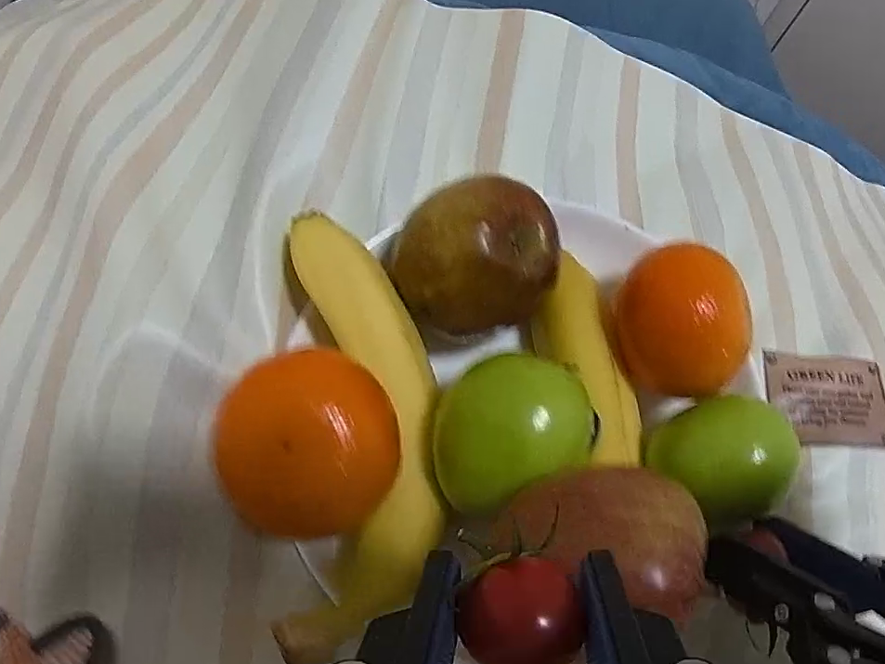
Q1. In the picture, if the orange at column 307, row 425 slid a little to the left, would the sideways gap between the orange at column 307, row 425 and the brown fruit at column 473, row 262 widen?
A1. yes

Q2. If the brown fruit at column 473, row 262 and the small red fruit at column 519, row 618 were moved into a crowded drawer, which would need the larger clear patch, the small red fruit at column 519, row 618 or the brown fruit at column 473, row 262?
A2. the brown fruit

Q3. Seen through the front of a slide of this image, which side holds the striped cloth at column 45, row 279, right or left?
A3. left

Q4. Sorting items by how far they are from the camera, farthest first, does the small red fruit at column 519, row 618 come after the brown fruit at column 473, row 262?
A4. yes

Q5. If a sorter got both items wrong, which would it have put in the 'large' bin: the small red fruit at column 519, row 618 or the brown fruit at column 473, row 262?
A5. the small red fruit

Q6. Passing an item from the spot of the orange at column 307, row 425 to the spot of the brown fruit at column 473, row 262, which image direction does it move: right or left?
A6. right

